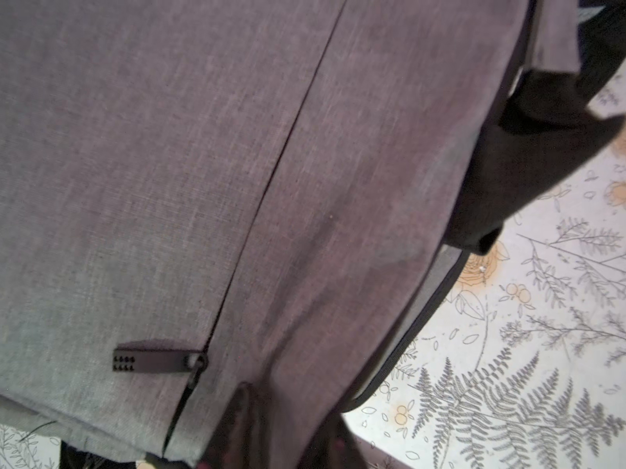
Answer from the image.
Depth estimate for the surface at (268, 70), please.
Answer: about 0.098m
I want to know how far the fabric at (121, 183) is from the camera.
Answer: about 0.093m
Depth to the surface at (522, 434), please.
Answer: about 0.206m
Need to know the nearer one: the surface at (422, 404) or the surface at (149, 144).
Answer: the surface at (149, 144)
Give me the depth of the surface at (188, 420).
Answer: about 0.094m
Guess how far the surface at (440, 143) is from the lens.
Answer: about 0.090m
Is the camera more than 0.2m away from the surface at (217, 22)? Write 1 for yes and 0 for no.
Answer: 0
